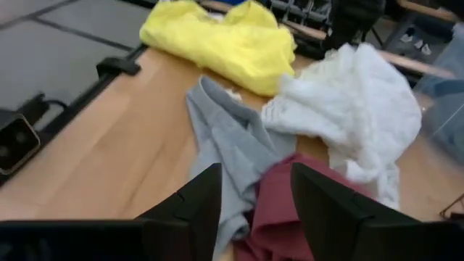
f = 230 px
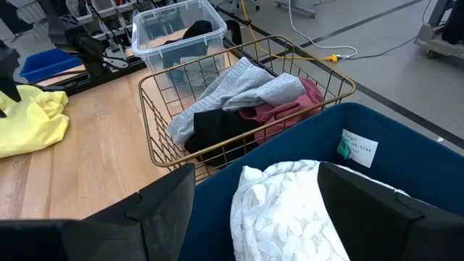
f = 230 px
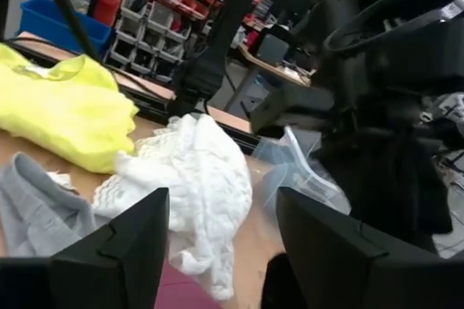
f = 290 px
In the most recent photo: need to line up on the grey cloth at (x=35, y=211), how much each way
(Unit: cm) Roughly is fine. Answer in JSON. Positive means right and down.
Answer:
{"right_cm": -17, "down_cm": 11}
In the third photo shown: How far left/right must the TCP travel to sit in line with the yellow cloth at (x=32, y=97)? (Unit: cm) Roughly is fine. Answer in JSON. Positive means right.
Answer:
{"right_cm": -24}
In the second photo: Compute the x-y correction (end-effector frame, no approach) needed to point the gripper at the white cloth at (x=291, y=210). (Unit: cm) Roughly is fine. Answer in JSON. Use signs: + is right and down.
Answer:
{"right_cm": 4, "down_cm": 9}
